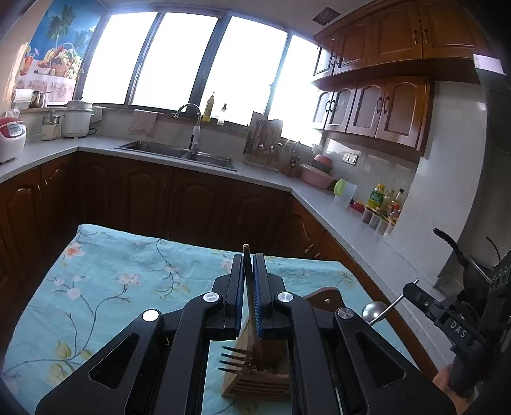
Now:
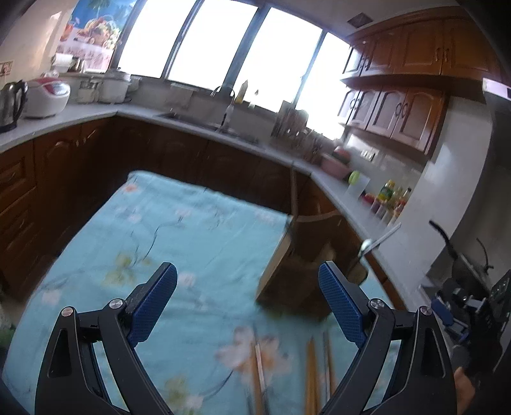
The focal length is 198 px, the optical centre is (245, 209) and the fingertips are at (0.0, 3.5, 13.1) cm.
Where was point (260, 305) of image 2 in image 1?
[229, 400]
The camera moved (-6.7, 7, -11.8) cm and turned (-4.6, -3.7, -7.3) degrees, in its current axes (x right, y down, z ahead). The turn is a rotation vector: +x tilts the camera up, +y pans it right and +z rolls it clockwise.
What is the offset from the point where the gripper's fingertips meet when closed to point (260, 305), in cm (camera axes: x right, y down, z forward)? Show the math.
Match in image 1: (229, 400)
Lens distortion: too large to triangulate
Estimated depth ~ 30.8 cm
Right of the camera ~ 2.5 cm
Down from the camera ~ 16.4 cm
Offset = (right, down, depth) - fingertips = (2.5, 16.4, 30.8) - (0.0, 3.5, 13.1) = (2.5, 12.9, 17.7) cm
If I closed now, would that point be between the fingertips? no
